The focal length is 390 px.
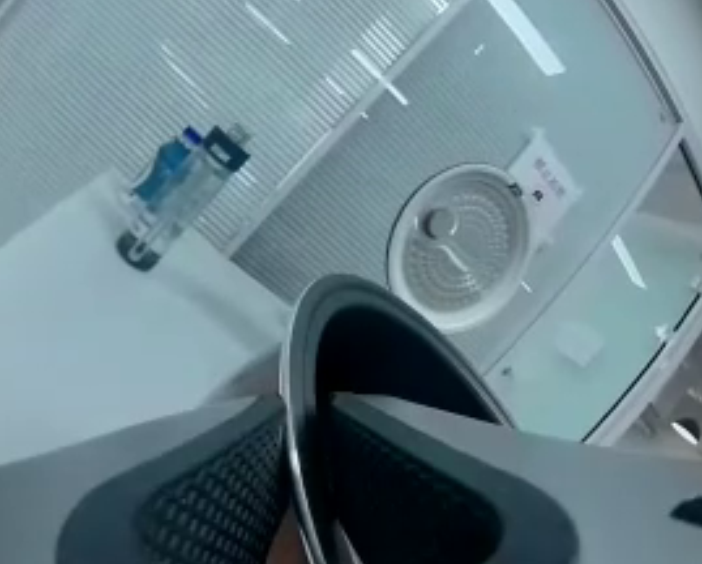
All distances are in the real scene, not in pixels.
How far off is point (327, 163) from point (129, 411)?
1.006 metres

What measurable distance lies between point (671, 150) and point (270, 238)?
69.95 inches

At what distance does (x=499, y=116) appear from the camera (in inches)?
50.17

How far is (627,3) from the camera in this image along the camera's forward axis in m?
1.224

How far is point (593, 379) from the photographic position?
204.6cm

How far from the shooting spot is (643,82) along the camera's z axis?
4.476ft

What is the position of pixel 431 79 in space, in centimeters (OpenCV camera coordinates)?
(27.9, -65.0, 117.7)

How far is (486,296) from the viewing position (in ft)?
2.174

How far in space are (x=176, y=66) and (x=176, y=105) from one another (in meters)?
0.122

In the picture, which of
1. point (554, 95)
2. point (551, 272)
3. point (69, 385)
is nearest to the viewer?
point (69, 385)

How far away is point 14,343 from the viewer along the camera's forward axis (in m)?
0.274

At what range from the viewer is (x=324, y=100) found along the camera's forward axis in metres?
1.128

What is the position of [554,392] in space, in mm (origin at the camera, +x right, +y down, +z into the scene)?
(1082, 615, 2054)

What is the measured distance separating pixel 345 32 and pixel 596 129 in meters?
1.057

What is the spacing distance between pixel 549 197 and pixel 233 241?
1.155 m

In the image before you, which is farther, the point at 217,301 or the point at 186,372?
the point at 217,301

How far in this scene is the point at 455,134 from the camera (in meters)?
1.262

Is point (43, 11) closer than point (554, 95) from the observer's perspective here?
Yes

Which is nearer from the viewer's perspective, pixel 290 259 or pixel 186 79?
pixel 186 79

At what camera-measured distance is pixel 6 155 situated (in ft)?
3.121

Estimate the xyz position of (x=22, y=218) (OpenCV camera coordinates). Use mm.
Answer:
(-1075, -168, 1034)

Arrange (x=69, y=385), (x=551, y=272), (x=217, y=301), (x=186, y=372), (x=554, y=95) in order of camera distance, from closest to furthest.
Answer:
(x=69, y=385), (x=186, y=372), (x=217, y=301), (x=554, y=95), (x=551, y=272)

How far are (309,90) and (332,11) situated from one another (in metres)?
0.263
